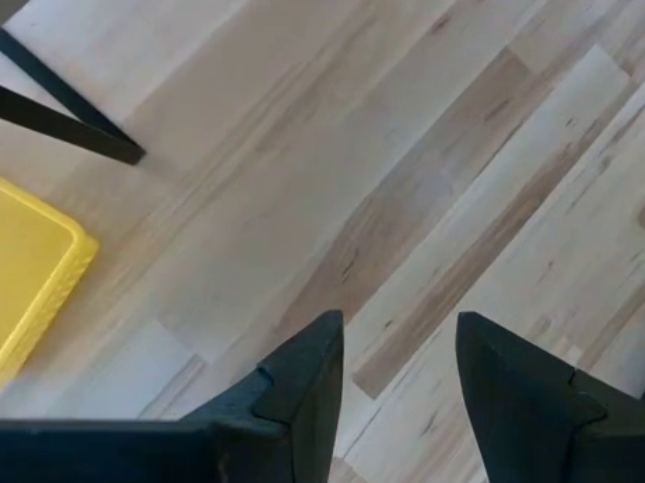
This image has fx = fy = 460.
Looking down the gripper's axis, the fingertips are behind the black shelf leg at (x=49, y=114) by 8.5cm.
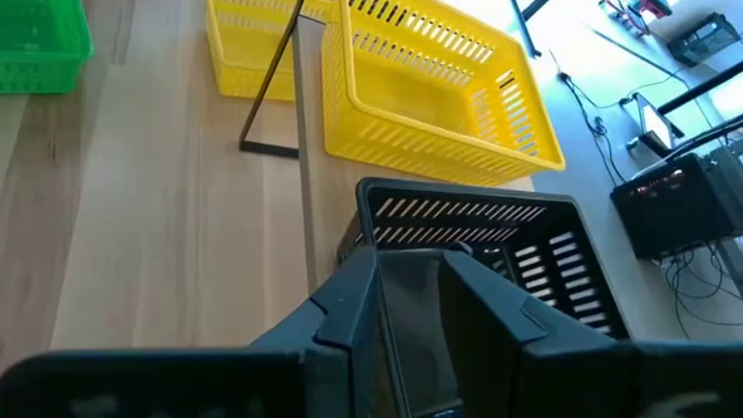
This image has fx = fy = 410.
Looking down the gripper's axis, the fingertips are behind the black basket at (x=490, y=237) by 13.5cm.
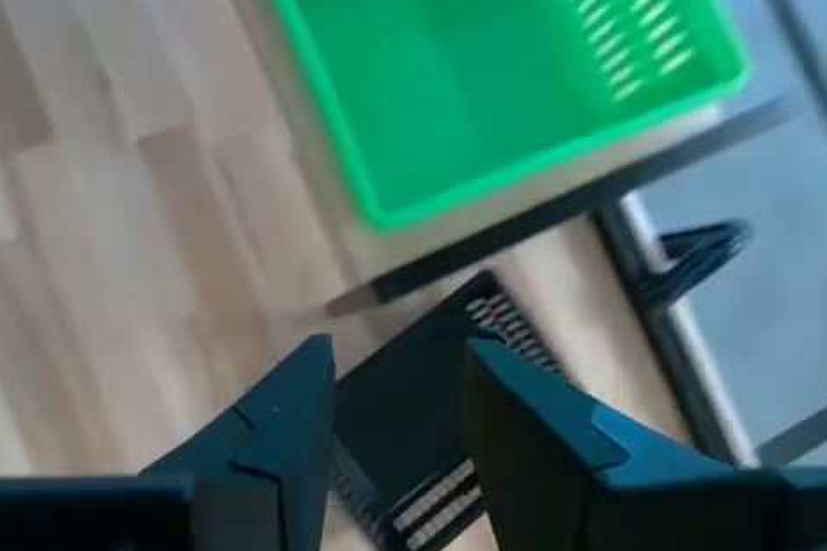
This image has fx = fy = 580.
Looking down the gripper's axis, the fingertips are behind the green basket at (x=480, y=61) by 17.3cm.
